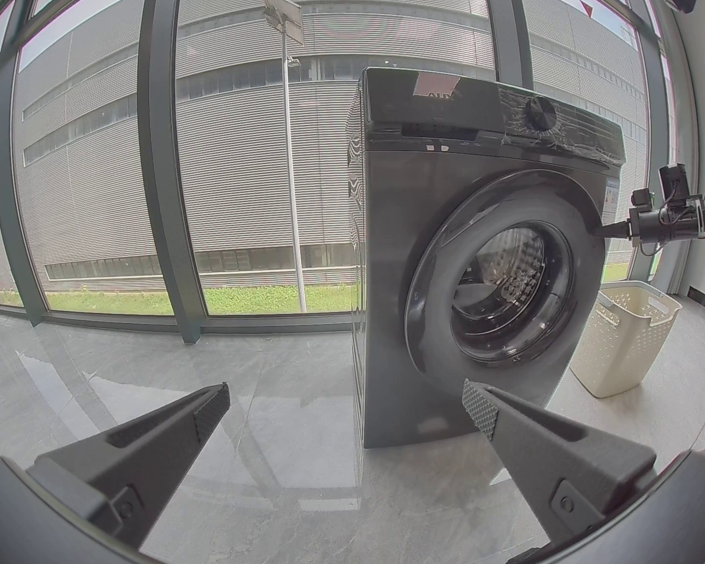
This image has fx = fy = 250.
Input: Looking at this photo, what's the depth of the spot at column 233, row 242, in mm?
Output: 1022 mm
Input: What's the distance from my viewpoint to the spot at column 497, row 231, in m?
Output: 0.387 m
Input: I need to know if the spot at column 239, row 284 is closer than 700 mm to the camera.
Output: no
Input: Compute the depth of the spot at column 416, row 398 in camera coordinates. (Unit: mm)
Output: 530 mm
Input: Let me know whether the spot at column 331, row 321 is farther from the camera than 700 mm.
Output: yes
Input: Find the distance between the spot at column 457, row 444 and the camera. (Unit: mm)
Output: 613 mm
